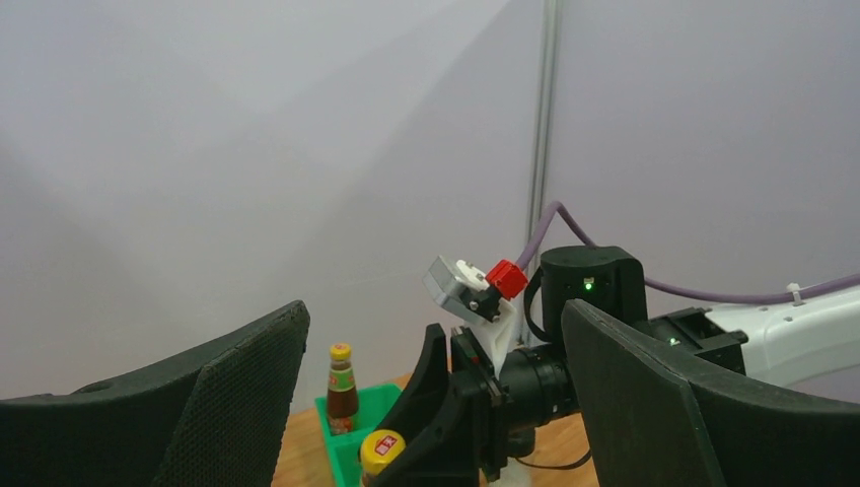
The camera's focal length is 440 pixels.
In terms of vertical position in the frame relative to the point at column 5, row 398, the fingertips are further up.
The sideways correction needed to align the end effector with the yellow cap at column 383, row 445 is 38 mm left.
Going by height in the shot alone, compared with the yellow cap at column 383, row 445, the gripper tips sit higher.
